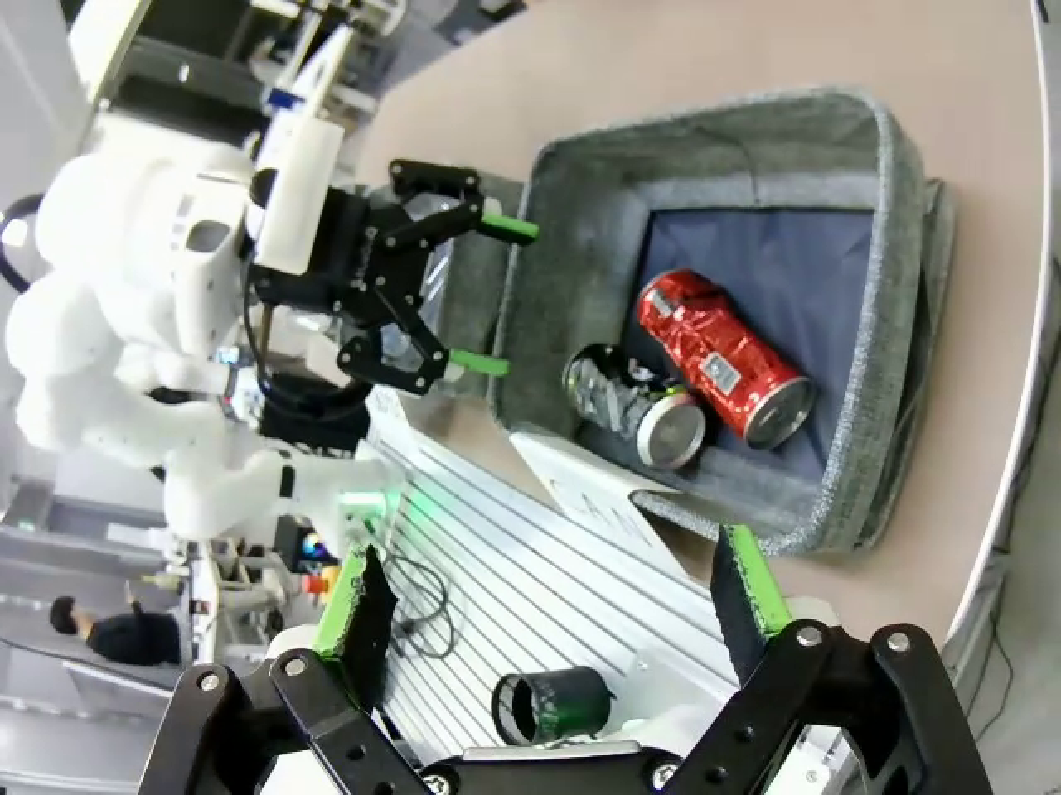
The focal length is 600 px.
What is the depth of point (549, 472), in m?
0.406
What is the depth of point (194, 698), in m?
0.084
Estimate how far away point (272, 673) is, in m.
0.093
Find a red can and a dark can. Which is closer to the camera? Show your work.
Red can: pixel (760, 396), depth ~ 30.6 cm
Dark can: pixel (639, 404), depth ~ 38.2 cm
Depths: 30.6 < 38.2
Closer: red can
